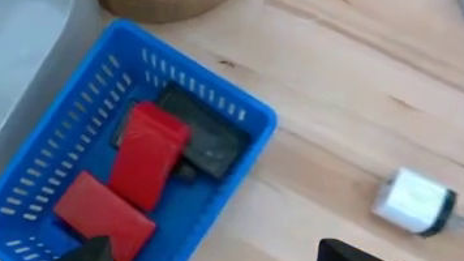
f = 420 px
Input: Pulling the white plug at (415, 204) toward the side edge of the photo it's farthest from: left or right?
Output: Left
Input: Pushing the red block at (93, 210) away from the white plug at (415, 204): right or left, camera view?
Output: Left
